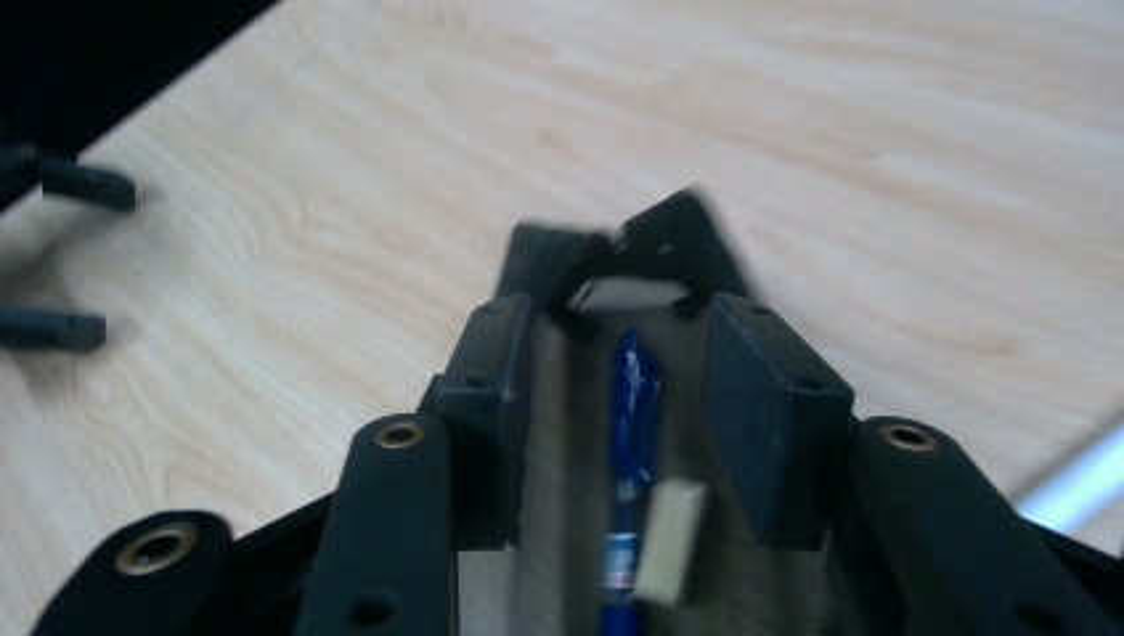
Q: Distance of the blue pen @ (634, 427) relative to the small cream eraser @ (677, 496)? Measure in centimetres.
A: 2.7 cm.
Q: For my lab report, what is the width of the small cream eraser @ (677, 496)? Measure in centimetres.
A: 1.5 cm.
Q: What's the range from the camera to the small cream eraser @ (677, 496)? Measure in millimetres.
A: 188 mm.
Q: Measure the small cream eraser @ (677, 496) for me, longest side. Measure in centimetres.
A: 3.8 cm.
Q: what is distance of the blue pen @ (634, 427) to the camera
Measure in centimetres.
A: 20.1 cm.
